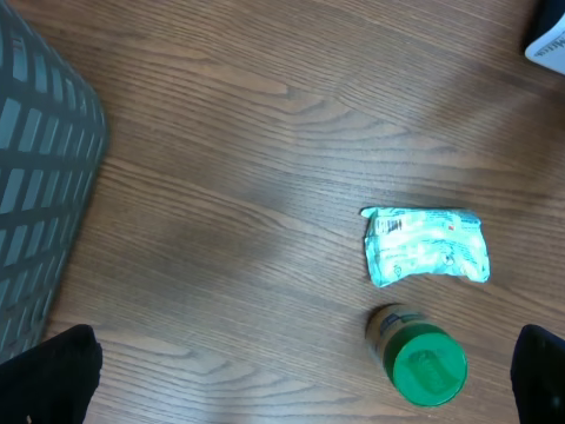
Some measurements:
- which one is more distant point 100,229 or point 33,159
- point 100,229
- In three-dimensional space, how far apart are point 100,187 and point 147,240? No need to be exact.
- ~7 cm
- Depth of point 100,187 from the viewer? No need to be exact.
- ~38 cm
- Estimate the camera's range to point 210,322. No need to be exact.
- ~39 cm
